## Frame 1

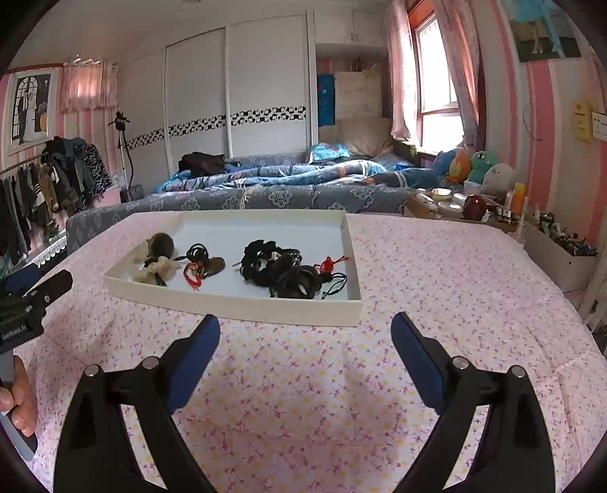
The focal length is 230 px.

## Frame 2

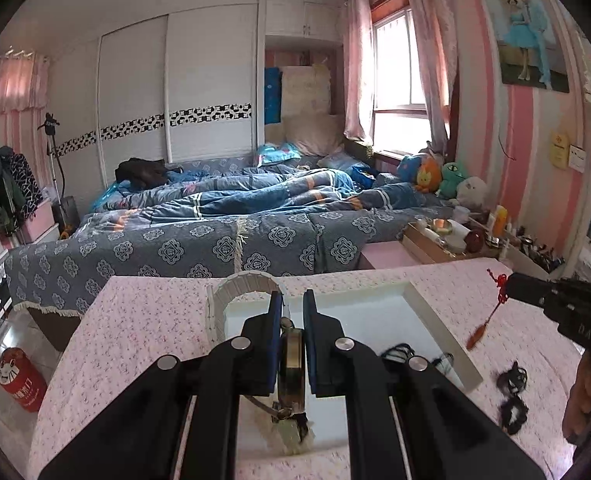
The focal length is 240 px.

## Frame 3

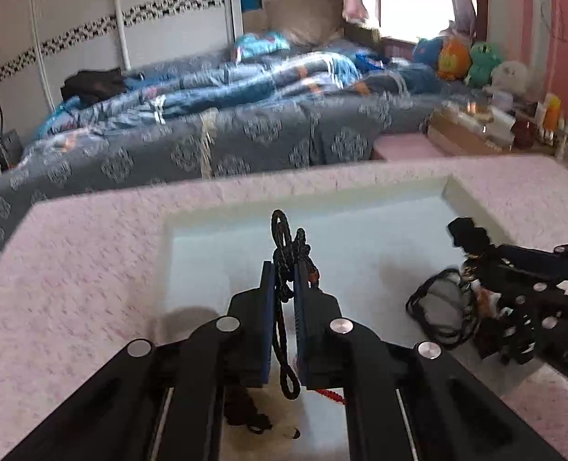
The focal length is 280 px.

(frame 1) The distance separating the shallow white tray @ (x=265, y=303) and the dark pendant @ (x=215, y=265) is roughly 13 cm.
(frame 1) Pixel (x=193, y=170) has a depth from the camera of 208 cm.
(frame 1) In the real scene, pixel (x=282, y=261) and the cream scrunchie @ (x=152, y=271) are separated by 17 cm, point to point.
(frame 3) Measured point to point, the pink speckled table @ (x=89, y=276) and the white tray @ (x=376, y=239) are 30 cm apart.
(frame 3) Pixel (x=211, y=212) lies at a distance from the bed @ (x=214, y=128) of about 39 cm.
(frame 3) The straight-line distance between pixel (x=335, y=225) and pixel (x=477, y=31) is 125 cm.
